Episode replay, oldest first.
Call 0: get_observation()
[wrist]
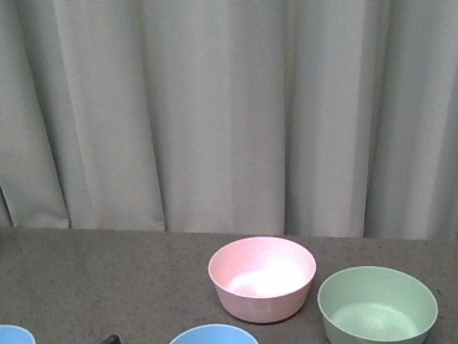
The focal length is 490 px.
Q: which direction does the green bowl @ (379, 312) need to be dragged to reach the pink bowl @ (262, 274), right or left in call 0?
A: left
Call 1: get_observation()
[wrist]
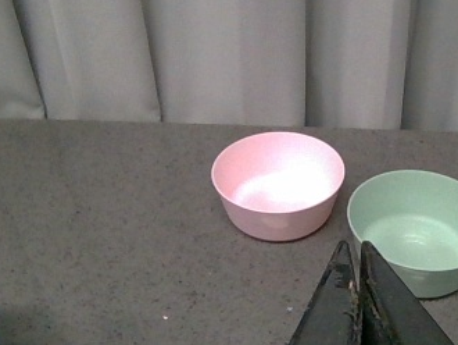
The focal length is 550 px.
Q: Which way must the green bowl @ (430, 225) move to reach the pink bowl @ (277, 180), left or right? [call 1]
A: left
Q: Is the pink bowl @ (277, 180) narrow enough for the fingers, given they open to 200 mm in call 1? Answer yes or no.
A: yes
